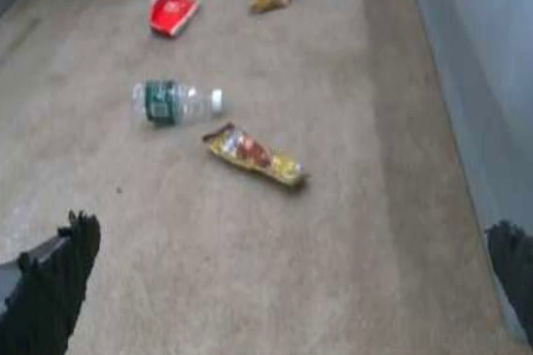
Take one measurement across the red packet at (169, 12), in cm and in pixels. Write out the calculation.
Real size ≈ 10.2 cm
Edges: (150, 6), (189, 19)
Size in pixels = √((189 - 150)² + (19 - 6)²) = 41 px
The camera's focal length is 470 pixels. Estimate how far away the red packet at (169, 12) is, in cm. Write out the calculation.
Distance from the camera = focal length × real size / size in pixels = 470 × 10.2 / 41 = 116.9 cm
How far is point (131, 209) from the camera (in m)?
0.771
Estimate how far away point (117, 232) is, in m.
0.738
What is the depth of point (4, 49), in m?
1.281
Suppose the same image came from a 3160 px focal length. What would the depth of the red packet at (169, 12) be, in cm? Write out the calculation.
Distance from the camera = focal length × real size / size in pixels = 3160 × 10.2 / 41 = 786.1 cm
